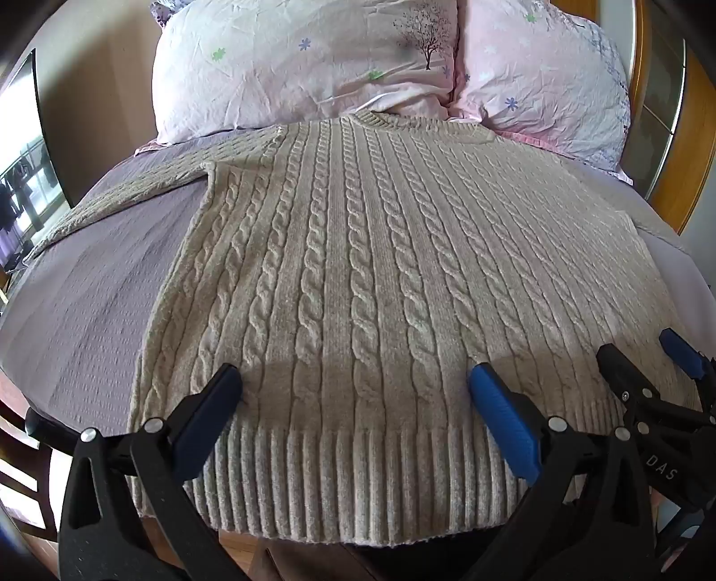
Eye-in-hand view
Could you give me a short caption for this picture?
A cable-knit sweater lies spread out in front of two pillows, with robot grippers in the foreground.
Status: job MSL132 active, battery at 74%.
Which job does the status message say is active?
The active job is MSL132.
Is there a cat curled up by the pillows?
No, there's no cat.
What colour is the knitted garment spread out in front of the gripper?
The knitted garment is beige.
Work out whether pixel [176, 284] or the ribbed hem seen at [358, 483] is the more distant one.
pixel [176, 284]
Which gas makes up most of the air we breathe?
Nitrogen
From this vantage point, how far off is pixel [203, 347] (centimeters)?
approximately 12.0 cm
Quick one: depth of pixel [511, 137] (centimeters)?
approximately 39.9 cm
